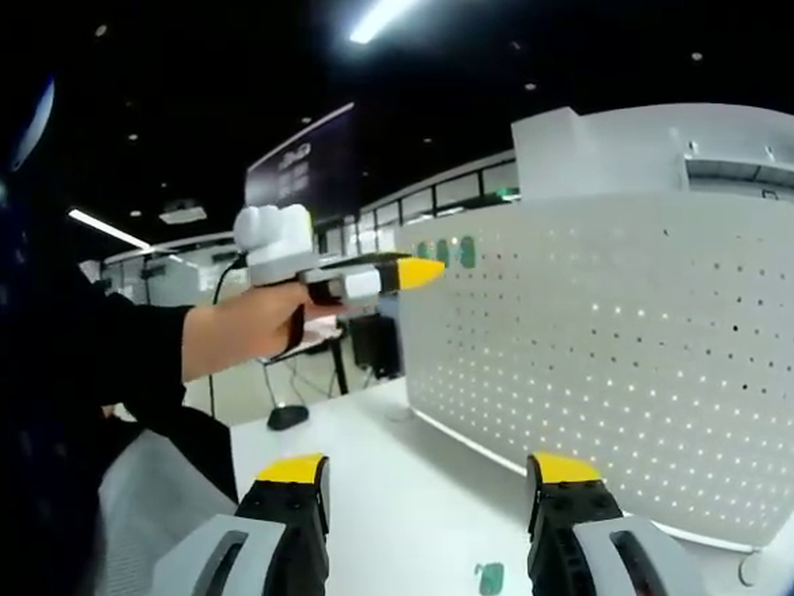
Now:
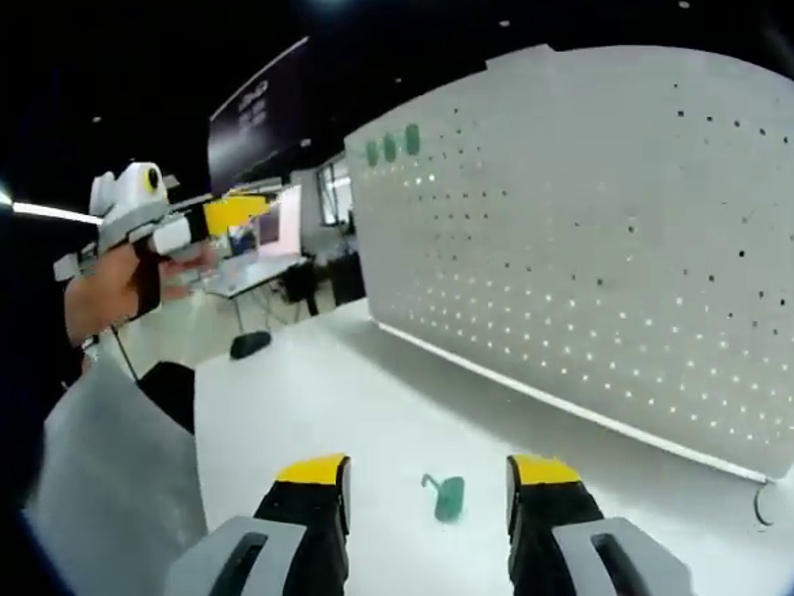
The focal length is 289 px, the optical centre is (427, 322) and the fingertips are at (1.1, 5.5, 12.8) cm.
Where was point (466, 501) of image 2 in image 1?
[505, 581]
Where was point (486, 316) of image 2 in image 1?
[511, 404]
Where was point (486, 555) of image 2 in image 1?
out of view
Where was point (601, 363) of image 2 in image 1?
[606, 447]
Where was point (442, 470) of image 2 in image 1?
[483, 555]
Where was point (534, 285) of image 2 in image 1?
[555, 381]
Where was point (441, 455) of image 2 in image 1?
[480, 540]
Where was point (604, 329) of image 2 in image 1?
[611, 421]
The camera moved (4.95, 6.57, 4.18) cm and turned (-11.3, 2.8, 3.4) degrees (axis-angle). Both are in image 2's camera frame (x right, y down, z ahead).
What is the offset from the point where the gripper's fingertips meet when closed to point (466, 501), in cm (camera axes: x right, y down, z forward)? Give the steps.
Same point in image 1: (505, 581)
Lens distortion: too large to triangulate
Depth by eye ≈ 20.6 cm
Right of the camera ≈ 3.3 cm
Down from the camera ≈ 15.0 cm
Offset = (right, down, depth) - fingertips = (3.3, 15.0, 20.6) - (1.1, 5.5, 12.8) = (2.2, 9.5, 7.8) cm
Between the fingers? no
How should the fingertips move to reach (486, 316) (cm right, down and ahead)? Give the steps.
Same point in image 1: (511, 404)
Lens distortion: too large to triangulate
Depth by eye ≈ 33.9 cm
Right of the camera = (x - centre x) · depth / focal length = (486 - 427) · 33.9 / 289 = 6.9 cm
Down from the camera = (y - centre y) · depth / focal length = (316 - 322) · 33.9 / 289 = -0.7 cm
Offset = (right, down, depth) - fingertips = (6.9, -0.7, 33.9) - (1.1, 5.5, 12.8) = (5.8, -6.2, 21.1) cm
Between the fingers? no
